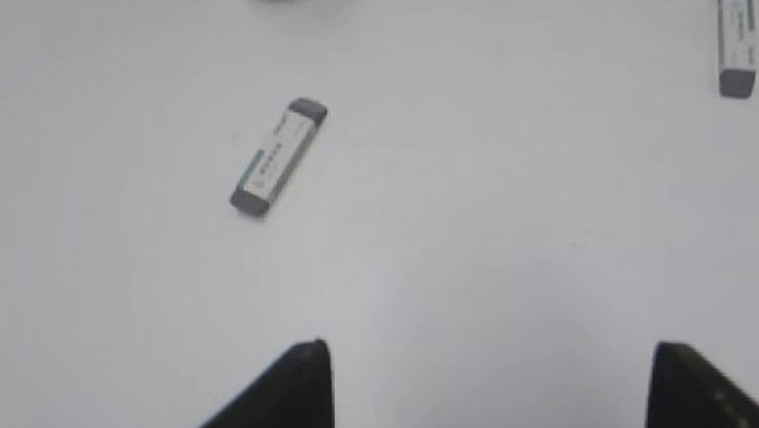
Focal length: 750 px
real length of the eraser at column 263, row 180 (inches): 2.4
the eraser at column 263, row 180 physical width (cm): 1.8
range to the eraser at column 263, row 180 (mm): 344
